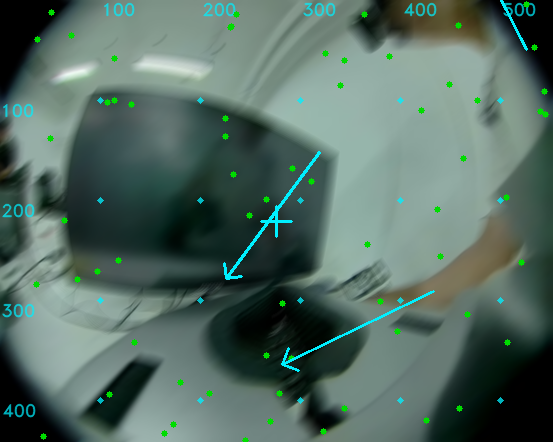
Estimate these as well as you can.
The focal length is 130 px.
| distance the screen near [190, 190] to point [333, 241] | 24.4 in |
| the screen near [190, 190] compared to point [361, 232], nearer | the screen near [190, 190] |
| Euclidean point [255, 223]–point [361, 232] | 18.5 in |
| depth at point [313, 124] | 33.3 in |
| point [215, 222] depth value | 8.5 in |
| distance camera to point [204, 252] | 8.4 in |
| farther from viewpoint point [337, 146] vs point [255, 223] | point [337, 146] |
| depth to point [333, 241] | 24.2 in |
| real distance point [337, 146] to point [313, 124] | 15.1 in |
